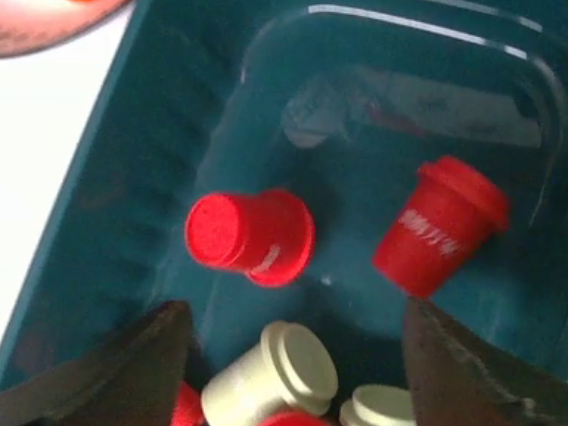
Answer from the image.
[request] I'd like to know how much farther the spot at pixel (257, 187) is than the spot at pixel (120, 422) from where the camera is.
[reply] Approx. 14.2 centimetres.
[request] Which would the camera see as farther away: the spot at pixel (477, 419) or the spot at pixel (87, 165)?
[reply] The spot at pixel (87, 165).
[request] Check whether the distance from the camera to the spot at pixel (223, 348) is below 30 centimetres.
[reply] Yep.
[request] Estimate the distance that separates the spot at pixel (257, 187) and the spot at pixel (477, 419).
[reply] Approx. 16.4 centimetres.
